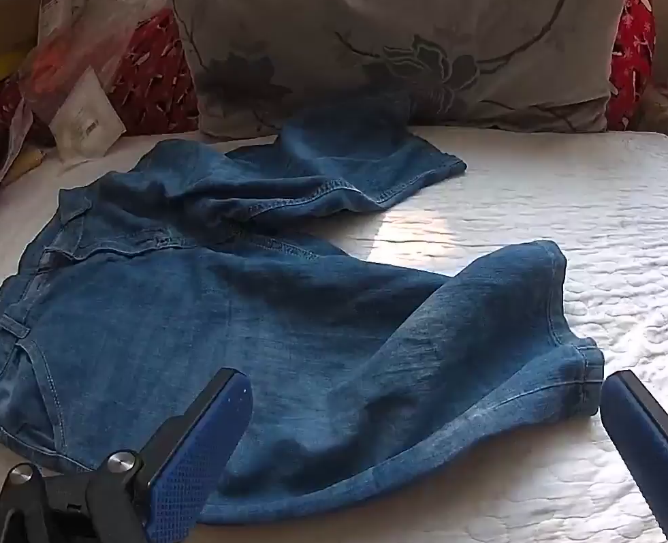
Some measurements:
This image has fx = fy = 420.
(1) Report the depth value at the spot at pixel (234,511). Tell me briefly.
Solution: Maybe 22.2 centimetres.
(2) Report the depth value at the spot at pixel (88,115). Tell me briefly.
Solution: Maybe 67.0 centimetres.
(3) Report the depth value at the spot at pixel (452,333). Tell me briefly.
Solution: Maybe 24.1 centimetres.
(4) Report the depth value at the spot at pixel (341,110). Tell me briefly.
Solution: Maybe 51.4 centimetres.
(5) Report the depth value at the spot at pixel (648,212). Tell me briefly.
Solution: Maybe 35.5 centimetres.
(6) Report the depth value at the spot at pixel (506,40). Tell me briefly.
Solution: Maybe 44.9 centimetres.
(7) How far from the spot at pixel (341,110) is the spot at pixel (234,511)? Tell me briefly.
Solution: Around 46.2 centimetres, point to point.
